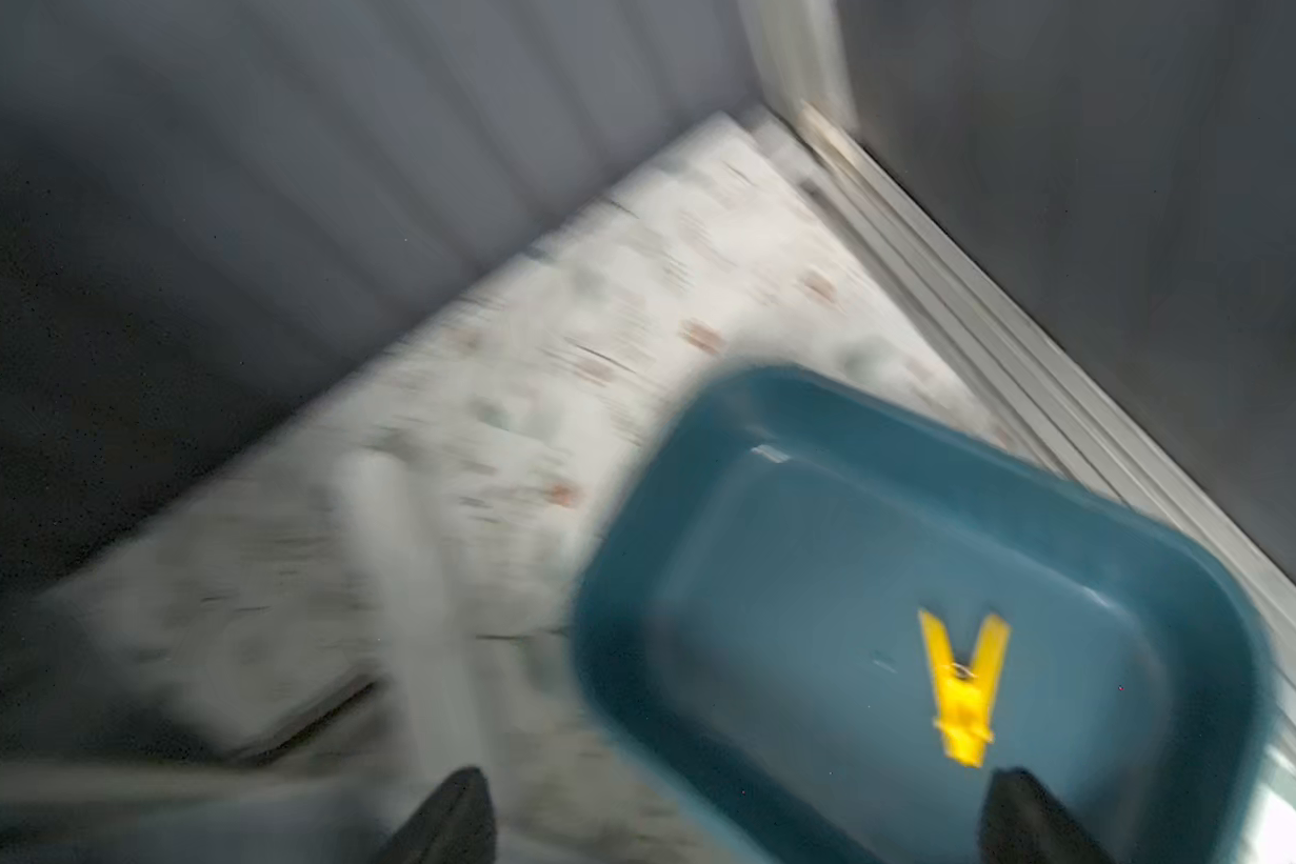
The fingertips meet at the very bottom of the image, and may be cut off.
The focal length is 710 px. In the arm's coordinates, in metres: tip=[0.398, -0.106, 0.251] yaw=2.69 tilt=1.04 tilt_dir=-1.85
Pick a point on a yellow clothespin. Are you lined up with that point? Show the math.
Yellow clothespin: pixel (962, 686)
Spot straight below the gripper: (906, 855)
Error right in the picture ≈ 0.030 m
Error up in the picture ≈ 0.057 m
Picture right, in the arm's axes = (cos(yaw), sin(yaw)) = (cos(2.69), sin(2.69)) = (-0.900, 0.436)
Picture up, in the arm's axes = (-sin(yaw), cos(yaw)) = (-0.436, -0.900)
Move = error right × picture right + error up × picture up = 0.030 × (-0.900, 0.436) + 0.057 × (-0.436, -0.900) = (-0.052, -0.038) m
Target = tip + move = (0.398, -0.106) + (-0.052, -0.038) = (0.346, -0.144) m
Length of the move = √((-0.052)² + (-0.038)²) = 0.064 m
Lined up (within 0.02 m)? 0.064 ≥ 0.02, so no
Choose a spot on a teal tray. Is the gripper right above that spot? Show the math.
Teal tray: pixel (810, 576)
Spot straight below the gripper: (906, 855)
Error right in the picture ≈ -0.033 m
Error up in the picture ≈ 0.107 m
Picture right, in the arm's axes = (cos(yaw), sin(yaw)) = (cos(2.69), sin(2.69)) = (-0.900, 0.436)
Picture up, in the arm's axes = (-sin(yaw), cos(yaw)) = (-0.436, -0.900)
Move = error right × picture right + error up × picture up = -0.033 × (-0.900, 0.436) + 0.107 × (-0.436, -0.900) = (-0.017, -0.111) m
Target = tip + move = (0.398, -0.106) + (-0.017, -0.111) = (0.381, -0.217) m
Length of the move = √((-0.017)² + (-0.111)²) = 0.112 m
Lined up (within 0.02 m)? 0.112 ≥ 0.02, so no
